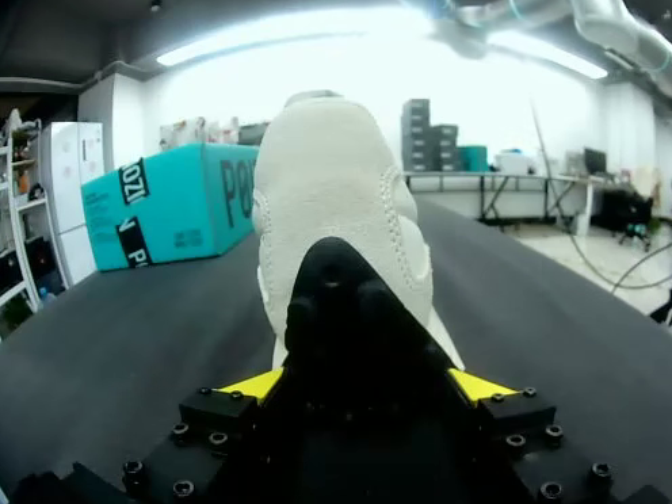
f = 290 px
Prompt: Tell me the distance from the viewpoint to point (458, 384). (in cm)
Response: ~8.1 cm

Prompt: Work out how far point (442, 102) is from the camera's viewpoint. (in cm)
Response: ~277.3 cm

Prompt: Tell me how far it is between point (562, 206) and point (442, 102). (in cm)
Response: ~218.6 cm

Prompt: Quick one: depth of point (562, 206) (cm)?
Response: ~297.3 cm

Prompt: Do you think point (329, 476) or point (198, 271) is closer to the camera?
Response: Point (329, 476)

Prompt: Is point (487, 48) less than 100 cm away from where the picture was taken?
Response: No

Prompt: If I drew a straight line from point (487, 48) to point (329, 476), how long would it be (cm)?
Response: ~401.2 cm

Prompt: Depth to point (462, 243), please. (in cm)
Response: ~33.0 cm

